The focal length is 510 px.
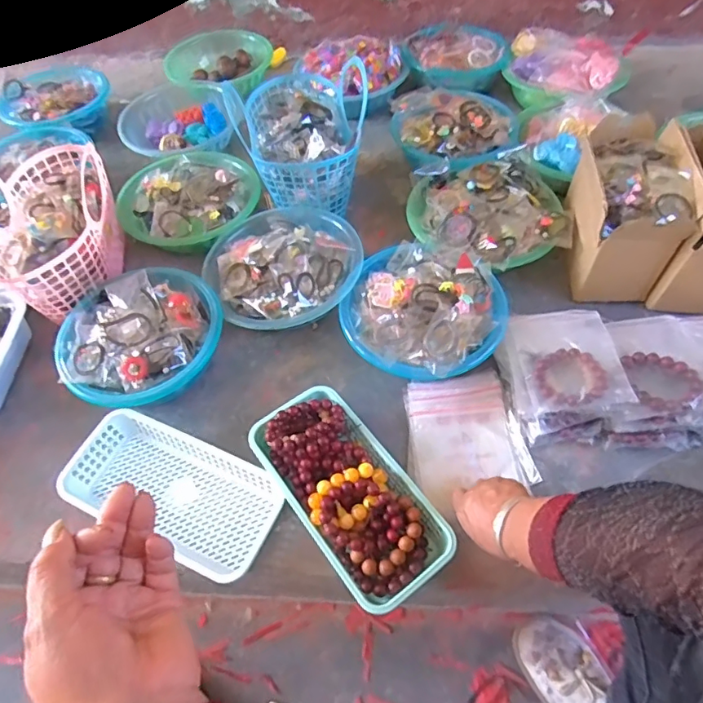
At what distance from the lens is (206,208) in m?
0.854

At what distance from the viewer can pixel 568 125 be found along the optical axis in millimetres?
884

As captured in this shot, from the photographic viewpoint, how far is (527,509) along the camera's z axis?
0.487 meters

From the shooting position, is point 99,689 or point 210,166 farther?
point 210,166

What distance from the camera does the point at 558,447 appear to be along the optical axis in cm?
66.2

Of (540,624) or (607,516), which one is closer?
(607,516)

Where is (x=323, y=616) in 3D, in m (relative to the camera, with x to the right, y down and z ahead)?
(-0.040, 0.380, 0.735)

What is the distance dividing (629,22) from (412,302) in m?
1.030

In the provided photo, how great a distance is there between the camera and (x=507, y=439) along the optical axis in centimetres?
66.5

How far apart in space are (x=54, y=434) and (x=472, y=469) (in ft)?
1.850

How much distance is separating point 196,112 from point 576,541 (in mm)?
1045

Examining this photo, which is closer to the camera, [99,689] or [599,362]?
[99,689]

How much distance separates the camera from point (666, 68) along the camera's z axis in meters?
1.188

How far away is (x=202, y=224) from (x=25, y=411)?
0.383 meters

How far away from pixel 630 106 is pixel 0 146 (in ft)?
4.304

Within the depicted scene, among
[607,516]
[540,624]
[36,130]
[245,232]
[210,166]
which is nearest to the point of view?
[607,516]

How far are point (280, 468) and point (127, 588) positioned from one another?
0.347 m

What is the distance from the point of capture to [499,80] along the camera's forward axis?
1.056m

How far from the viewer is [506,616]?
0.718 meters

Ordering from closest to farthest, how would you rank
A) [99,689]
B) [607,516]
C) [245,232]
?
[99,689] < [607,516] < [245,232]

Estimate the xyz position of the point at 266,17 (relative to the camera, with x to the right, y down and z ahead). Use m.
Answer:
(-0.202, -0.791, 1.211)

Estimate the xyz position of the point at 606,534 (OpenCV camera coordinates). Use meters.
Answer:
(0.190, 0.136, 0.381)

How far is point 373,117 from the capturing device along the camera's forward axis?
3.621 feet
